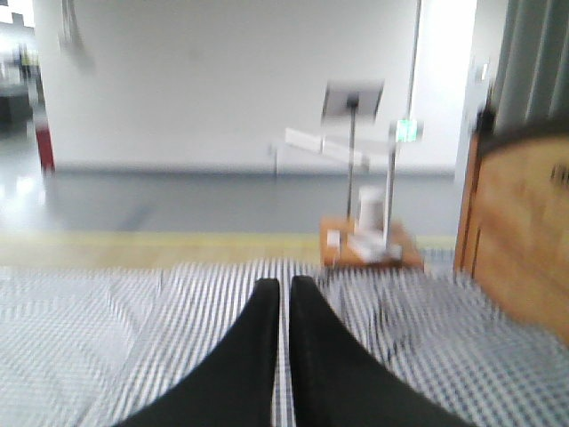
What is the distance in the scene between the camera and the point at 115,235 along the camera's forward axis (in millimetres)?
3212

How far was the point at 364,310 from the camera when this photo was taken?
124.3cm

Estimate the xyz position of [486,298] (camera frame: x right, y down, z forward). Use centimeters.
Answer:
(58.8, 28.7, 129.8)

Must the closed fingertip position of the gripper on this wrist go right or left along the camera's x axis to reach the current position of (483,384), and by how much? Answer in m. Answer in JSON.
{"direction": "right", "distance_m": 0.367}

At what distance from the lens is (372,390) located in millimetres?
70

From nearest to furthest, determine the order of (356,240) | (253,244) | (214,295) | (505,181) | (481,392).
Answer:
(481,392) < (505,181) < (214,295) < (356,240) < (253,244)

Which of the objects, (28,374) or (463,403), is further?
(28,374)

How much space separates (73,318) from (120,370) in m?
0.31

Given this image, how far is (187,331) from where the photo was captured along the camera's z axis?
113.9 cm

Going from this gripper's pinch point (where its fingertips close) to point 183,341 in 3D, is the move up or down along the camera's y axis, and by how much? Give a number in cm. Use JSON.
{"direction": "down", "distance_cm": 32.0}

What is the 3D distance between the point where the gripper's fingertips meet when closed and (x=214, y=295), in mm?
1215

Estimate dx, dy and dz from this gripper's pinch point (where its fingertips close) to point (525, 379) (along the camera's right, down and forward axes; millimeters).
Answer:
(427, 289, 670)

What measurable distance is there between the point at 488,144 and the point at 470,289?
457 mm

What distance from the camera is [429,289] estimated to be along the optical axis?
4.516ft

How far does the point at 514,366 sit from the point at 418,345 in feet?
0.73

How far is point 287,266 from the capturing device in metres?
1.44

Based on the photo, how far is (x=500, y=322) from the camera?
97.7 cm

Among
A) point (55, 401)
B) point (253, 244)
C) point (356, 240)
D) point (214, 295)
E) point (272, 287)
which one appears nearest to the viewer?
point (272, 287)

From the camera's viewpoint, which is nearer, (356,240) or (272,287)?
(272,287)

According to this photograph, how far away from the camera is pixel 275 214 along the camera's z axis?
3.58 metres

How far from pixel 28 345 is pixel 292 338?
1.33 metres

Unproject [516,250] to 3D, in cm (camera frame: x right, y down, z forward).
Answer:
(59.9, 13.0, 115.4)

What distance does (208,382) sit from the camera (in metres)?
0.07

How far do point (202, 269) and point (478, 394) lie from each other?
894mm

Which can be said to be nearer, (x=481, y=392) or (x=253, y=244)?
(x=481, y=392)

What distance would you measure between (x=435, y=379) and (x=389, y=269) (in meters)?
0.65

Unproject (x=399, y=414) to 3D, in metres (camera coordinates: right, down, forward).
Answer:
(0.016, 0.031, 0.063)
